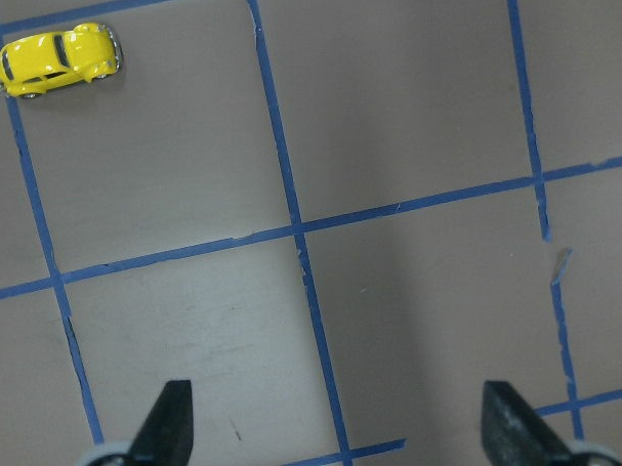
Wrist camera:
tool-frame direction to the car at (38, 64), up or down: Up.
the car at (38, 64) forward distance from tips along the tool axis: 268 mm.
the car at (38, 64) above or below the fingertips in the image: Above.
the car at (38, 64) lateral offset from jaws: Left: 237 mm.
